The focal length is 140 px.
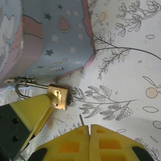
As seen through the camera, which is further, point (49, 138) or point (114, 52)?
point (49, 138)

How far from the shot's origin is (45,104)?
0.529ft

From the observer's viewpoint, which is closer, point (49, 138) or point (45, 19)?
point (45, 19)

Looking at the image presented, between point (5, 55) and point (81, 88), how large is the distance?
0.088 meters

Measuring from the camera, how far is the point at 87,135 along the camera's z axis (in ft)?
0.246

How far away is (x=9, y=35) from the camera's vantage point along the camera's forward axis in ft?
0.417

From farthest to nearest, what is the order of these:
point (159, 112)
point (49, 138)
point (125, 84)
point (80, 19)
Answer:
point (49, 138)
point (80, 19)
point (125, 84)
point (159, 112)

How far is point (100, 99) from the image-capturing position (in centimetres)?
13.7

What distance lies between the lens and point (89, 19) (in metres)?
0.151

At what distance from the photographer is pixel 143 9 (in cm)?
10.3

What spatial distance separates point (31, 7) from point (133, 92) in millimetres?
104

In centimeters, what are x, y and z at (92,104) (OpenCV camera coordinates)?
(1.3, 2.6, 14.7)

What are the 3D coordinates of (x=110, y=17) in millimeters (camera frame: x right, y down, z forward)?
(29, -60, 130)

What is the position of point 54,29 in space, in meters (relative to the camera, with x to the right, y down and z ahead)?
(-0.021, -0.042, 0.114)

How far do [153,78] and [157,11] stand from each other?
4.9 cm

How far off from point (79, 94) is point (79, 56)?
5.1 cm

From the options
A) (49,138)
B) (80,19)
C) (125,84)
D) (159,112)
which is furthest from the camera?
(49,138)

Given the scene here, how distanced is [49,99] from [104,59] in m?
0.083

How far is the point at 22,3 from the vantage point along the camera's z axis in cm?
10.2

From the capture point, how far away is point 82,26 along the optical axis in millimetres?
138

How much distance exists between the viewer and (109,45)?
0.425 feet

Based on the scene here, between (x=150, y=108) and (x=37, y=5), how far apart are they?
11.8 centimetres

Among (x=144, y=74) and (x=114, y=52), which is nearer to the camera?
(x=144, y=74)
